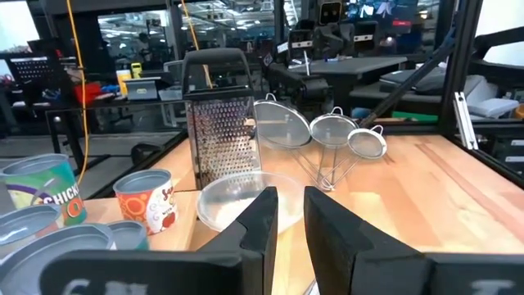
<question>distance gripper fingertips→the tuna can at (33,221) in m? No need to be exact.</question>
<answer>0.28 metres</answer>
